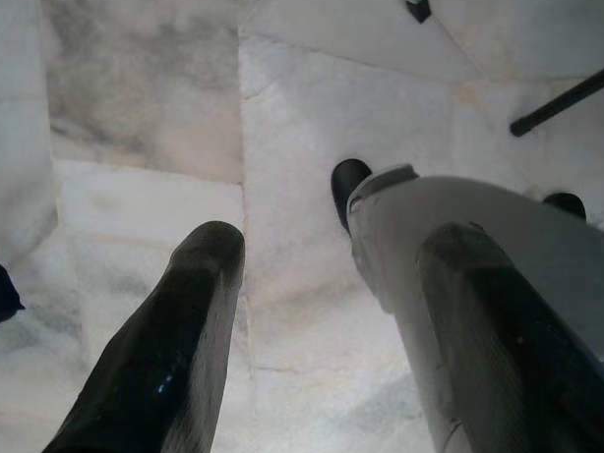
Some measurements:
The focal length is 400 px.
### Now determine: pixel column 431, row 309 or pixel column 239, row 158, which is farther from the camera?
pixel column 239, row 158

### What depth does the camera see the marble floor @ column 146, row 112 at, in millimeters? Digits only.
551

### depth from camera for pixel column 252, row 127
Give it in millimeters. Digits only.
549

